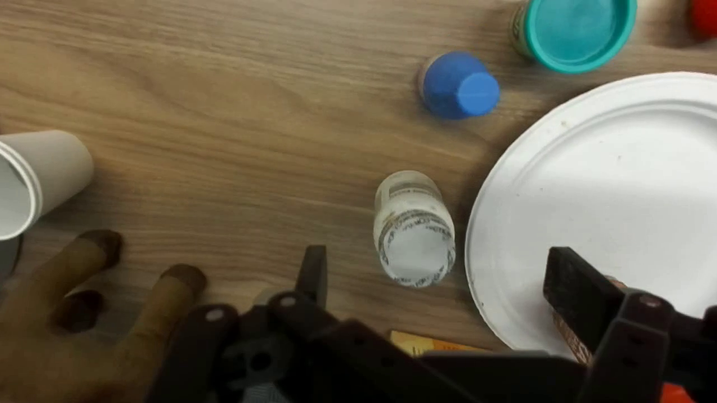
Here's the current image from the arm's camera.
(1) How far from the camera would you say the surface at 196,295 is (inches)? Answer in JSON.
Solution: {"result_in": 12.2}
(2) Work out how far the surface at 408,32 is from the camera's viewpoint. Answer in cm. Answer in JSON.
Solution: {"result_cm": 25.5}
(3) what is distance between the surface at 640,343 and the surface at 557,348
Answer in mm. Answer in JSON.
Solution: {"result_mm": 247}
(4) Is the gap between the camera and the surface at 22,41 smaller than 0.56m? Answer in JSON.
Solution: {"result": true}
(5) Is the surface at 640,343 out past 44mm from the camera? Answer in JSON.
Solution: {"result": true}
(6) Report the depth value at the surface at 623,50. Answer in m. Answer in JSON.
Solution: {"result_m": 0.251}
